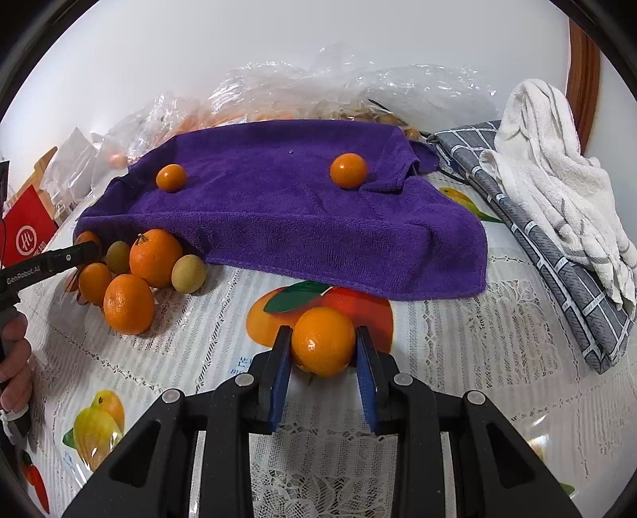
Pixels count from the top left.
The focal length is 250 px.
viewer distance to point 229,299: 144 millimeters
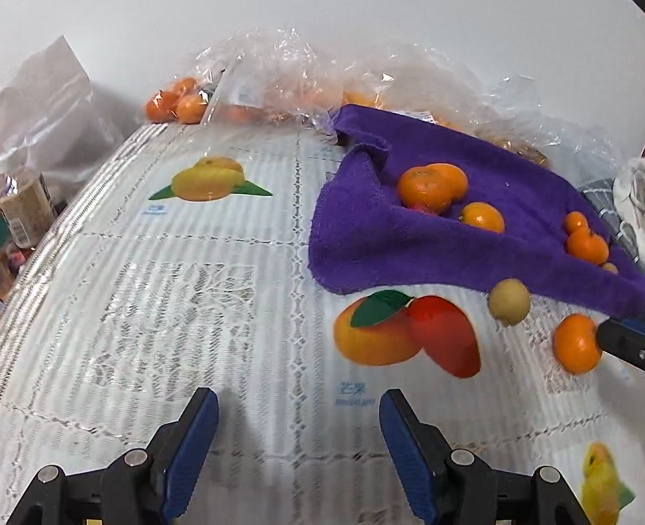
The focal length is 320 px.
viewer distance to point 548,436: 120 millimeters
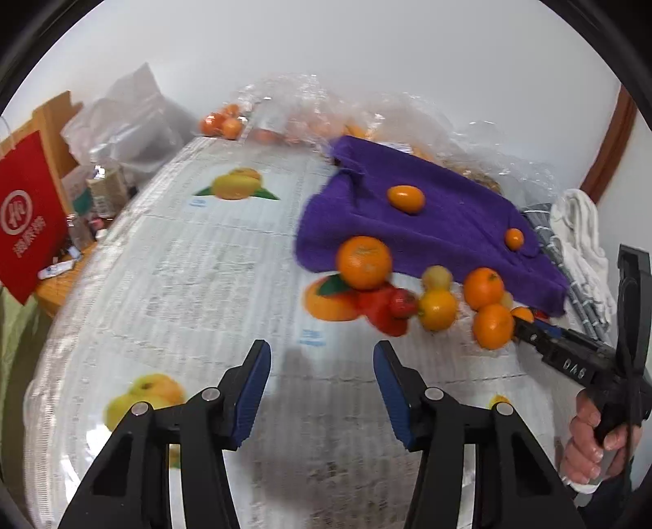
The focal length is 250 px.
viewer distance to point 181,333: 139 millimeters
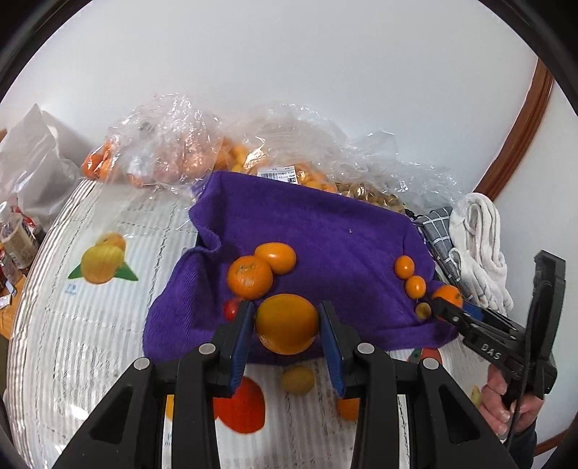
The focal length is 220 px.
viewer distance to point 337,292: 240 millimeters
